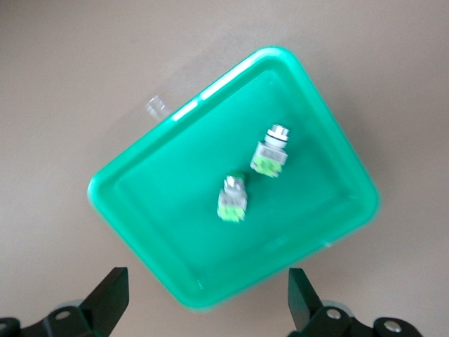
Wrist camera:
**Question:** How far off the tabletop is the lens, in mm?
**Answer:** 368

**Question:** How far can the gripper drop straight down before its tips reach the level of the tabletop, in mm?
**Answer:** 234

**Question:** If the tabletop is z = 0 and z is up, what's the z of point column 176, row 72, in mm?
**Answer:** 0

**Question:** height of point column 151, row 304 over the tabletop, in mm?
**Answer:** 0

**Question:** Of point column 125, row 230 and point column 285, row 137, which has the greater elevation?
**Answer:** point column 125, row 230

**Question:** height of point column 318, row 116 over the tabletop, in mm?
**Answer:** 27

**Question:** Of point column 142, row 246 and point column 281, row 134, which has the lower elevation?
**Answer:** point column 281, row 134

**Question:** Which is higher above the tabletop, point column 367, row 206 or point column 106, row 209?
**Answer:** point column 106, row 209

